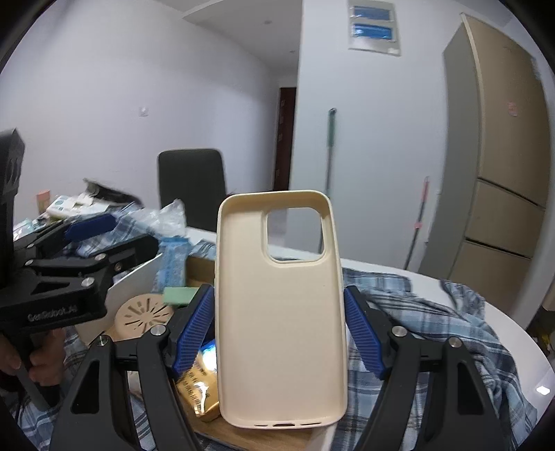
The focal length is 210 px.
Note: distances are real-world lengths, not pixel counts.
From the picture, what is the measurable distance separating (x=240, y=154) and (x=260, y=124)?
784 millimetres

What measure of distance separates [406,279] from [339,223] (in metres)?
0.997

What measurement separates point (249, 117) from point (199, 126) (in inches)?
43.98

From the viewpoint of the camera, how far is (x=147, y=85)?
49.28 inches

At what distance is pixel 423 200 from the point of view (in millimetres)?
786

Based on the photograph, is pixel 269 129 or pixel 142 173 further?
pixel 269 129

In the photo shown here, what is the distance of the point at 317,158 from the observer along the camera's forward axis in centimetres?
121.5

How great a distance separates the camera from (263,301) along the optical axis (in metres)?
0.110

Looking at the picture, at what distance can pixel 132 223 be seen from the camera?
301 mm

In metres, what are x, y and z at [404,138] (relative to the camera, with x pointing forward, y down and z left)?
(0.969, -0.531, -0.725)

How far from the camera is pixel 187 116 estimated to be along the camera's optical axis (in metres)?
1.823

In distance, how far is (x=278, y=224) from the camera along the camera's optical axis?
2.673m

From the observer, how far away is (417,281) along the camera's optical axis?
31.1 cm

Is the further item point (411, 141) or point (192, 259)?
point (411, 141)

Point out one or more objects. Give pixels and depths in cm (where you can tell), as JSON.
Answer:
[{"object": "beige phone case", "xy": [279, 312], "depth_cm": 10.7}, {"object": "table", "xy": [520, 333]}]

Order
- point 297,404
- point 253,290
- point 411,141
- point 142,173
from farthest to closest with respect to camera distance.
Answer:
point 142,173 > point 411,141 > point 253,290 > point 297,404

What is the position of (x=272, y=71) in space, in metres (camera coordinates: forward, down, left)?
(3.087, -2.924, 0.069)

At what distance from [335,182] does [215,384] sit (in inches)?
48.54
